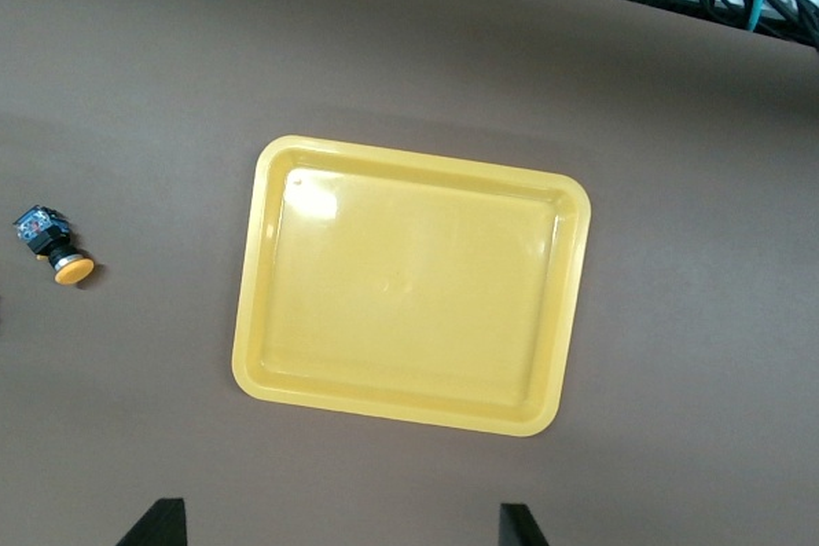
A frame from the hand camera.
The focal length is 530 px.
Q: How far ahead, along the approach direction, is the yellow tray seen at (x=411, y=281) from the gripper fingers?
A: 40.2 cm
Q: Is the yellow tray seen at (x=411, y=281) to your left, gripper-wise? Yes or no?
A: No
